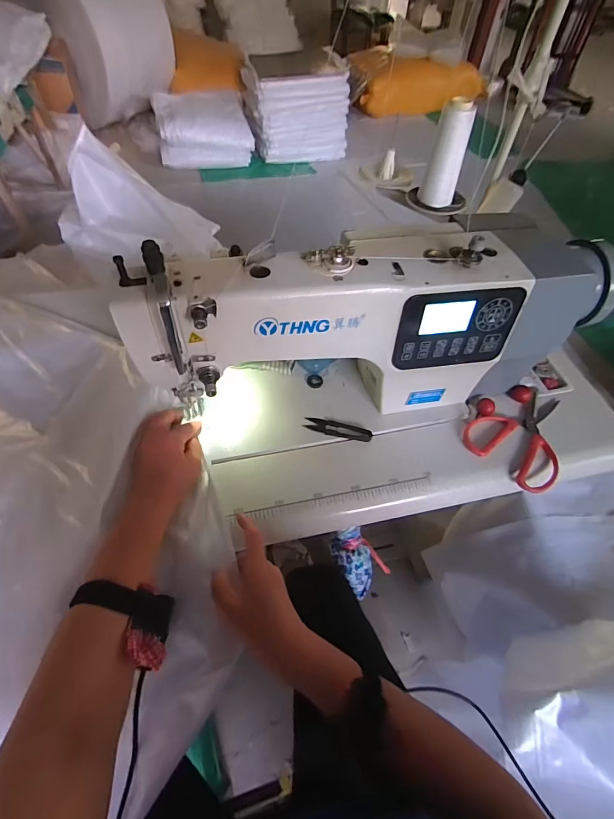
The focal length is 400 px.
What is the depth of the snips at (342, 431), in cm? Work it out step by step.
Edge pixels: (305, 422), (373, 437)
Real size parallel to the image plane ≈ 10.1 cm
Apparent size = √((373 − 305)² + (437 − 422)²) = 70 px
Distance from the camera = focal length × real size ÷ apparent size = 400 × 10.1 ÷ 70 = 57.7 cm
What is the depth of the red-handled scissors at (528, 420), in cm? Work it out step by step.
Edge pixels: (522, 385), (523, 490)
Real size parallel to the image plane ≈ 15.8 cm
Apparent size = √((523 − 522)² + (490 − 385)²) = 105 px
Distance from the camera = focal length × real size ÷ apparent size = 400 × 15.8 ÷ 105 = 60.2 cm
